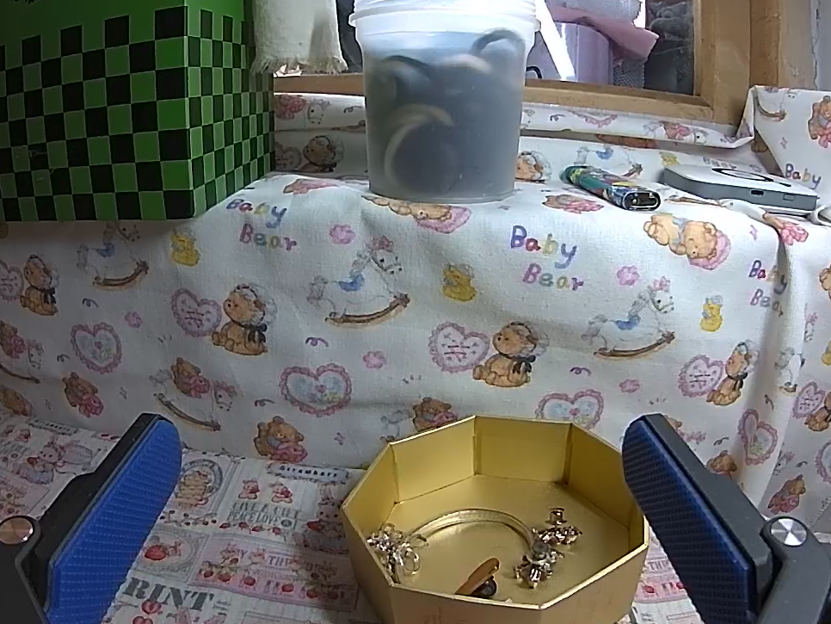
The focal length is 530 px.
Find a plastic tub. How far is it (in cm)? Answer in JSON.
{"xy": [444, 47], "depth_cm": 22.3}
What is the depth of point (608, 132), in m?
0.324
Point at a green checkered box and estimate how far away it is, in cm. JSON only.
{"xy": [95, 82], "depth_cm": 19.6}
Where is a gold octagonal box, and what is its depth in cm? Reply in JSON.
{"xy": [515, 466], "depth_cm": 25.6}
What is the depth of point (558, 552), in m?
0.201
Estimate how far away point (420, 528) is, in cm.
22.5
